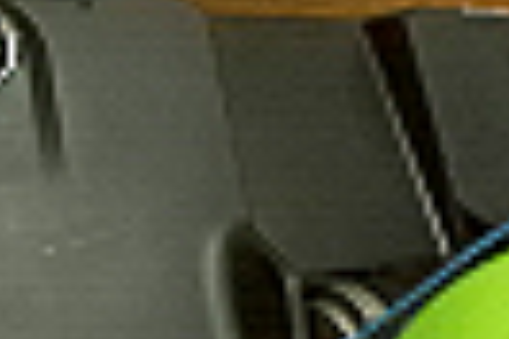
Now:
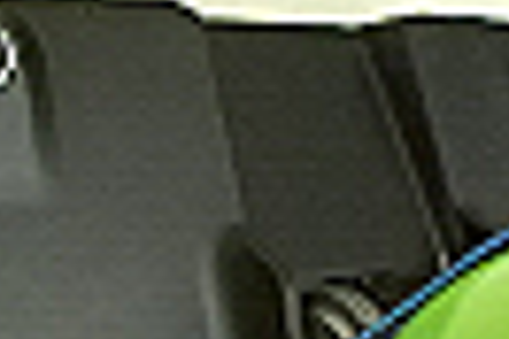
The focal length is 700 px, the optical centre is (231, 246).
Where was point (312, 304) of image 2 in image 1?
[313, 297]
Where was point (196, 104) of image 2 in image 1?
[198, 97]
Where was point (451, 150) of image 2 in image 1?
[452, 142]
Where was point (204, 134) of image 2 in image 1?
[206, 128]
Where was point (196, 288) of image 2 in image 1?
[199, 282]
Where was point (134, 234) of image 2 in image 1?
[138, 228]
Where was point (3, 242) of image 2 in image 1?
[7, 237]
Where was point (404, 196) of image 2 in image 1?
[406, 188]
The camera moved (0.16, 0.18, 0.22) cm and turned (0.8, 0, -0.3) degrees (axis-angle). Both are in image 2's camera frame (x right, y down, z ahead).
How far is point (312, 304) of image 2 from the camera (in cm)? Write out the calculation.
In image 1: (313, 297)
Lens distortion: small
Corrected for the turn = (313, 297) rotated by (-0.8, 0, 0.3) degrees = (313, 307)
Disparity in y = 307 - 304 = 3 px, too small to triangulate
Depth: about 43.5 cm
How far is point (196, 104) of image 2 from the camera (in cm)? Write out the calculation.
In image 1: (198, 97)
Lens distortion: small
Corrected for the turn = (198, 97) rotated by (-0.8, 0, 0.3) degrees = (199, 107)
Disparity in x = 199 - 196 = 3 px, too small to triangulate
Depth: about 50.7 cm
